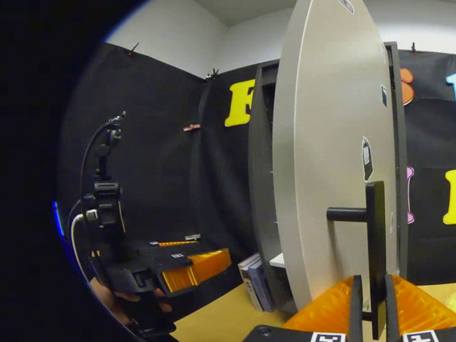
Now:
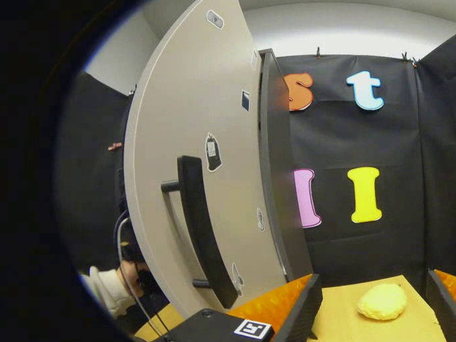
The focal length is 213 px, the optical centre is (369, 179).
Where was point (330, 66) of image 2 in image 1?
[428, 63]
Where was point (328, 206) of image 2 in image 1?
[424, 205]
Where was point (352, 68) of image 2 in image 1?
[449, 67]
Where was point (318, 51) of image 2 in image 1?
[413, 47]
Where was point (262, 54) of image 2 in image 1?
[388, 46]
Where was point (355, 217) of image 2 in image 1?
[447, 218]
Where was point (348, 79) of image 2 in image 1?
[448, 78]
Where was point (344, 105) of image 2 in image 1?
[444, 104]
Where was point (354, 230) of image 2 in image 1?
[444, 231]
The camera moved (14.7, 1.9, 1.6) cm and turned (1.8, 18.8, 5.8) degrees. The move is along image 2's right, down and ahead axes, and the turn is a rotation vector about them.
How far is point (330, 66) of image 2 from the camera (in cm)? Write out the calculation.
In image 1: (428, 63)
Lens distortion: too large to triangulate
Depth: about 110.4 cm
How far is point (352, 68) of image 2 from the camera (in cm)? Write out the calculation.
In image 1: (449, 67)
Lens distortion: too large to triangulate
Depth: about 114.9 cm
